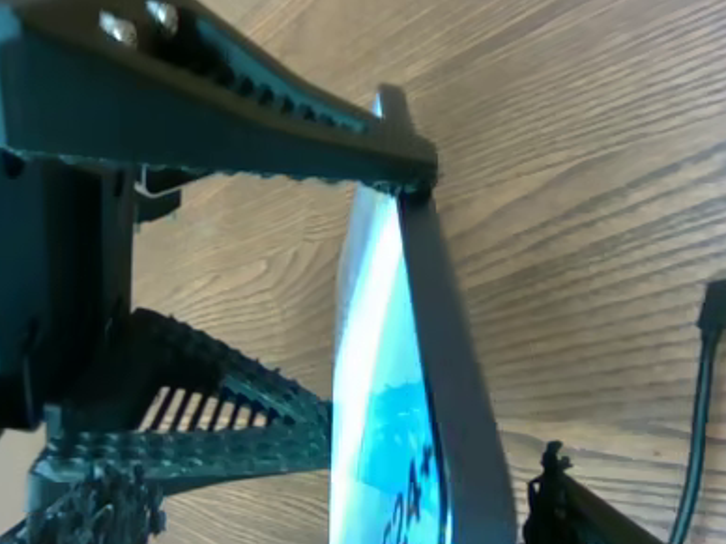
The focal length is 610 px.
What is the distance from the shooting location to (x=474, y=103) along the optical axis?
0.347m

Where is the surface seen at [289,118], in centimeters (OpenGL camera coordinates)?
(-1.3, 2.7, -10.8)

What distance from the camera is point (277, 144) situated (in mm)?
104

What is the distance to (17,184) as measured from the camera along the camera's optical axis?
10.6 centimetres

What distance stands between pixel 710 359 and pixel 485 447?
197 millimetres

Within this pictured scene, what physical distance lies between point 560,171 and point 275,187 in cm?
25.2

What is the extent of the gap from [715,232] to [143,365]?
217mm

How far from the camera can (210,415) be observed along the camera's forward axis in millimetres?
172

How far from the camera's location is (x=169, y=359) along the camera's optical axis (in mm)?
174

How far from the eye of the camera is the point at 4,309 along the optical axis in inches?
4.36

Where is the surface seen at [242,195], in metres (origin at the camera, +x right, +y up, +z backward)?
(-0.105, 0.067, -0.528)

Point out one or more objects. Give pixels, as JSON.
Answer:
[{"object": "thin black charger cable", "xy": [702, 384]}]

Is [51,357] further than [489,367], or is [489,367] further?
[489,367]

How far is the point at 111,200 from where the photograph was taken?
0.496 feet

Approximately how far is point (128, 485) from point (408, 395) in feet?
0.142

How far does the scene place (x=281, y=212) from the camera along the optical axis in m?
0.476

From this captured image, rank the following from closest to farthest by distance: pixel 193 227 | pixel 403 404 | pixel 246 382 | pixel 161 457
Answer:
1. pixel 403 404
2. pixel 161 457
3. pixel 246 382
4. pixel 193 227

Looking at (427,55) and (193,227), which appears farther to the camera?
(193,227)
